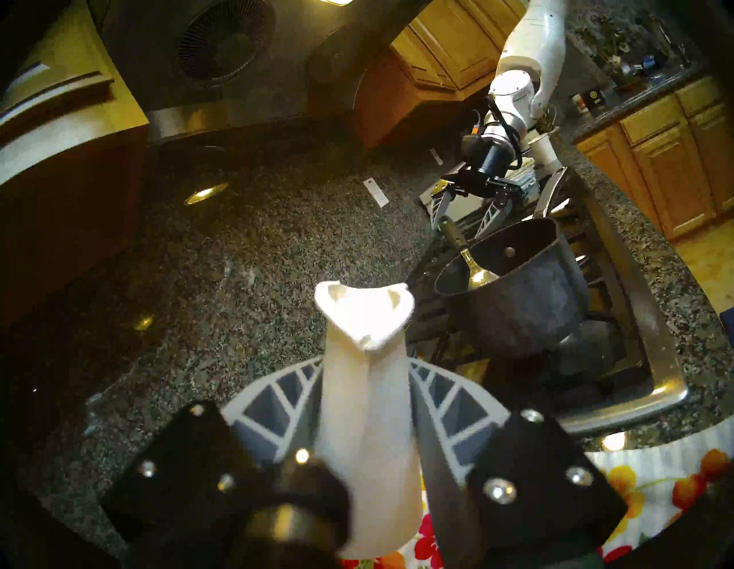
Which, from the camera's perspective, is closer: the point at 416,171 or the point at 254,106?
the point at 254,106

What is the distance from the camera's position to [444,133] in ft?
6.13

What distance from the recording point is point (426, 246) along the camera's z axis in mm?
1116

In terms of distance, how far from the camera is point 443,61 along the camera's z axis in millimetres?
1387

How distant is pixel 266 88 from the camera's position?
0.64m

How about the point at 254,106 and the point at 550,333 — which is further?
the point at 254,106

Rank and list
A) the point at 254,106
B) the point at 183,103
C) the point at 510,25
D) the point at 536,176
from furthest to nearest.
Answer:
the point at 510,25, the point at 536,176, the point at 254,106, the point at 183,103

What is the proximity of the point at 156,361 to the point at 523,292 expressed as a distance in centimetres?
51.1

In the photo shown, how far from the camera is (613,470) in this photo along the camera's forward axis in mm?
144

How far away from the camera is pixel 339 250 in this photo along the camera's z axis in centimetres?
76.9

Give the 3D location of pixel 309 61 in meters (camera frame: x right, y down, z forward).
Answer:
(-0.149, -0.583, 0.651)

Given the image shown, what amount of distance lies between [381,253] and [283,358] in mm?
474

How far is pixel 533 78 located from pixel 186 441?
643mm

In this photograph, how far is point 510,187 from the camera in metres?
0.42

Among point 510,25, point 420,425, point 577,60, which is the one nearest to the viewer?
point 420,425

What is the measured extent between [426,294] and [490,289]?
38.5cm

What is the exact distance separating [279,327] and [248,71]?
56.7cm

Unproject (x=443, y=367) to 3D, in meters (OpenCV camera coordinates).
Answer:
(0.105, 0.109, 0.369)

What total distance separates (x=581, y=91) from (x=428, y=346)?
2.08 meters

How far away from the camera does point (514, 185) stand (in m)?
0.42

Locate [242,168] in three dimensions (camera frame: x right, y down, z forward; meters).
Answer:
(-0.299, -0.282, 0.641)

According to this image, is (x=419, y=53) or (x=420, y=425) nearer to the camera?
(x=420, y=425)

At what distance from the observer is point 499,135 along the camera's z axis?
0.43 m
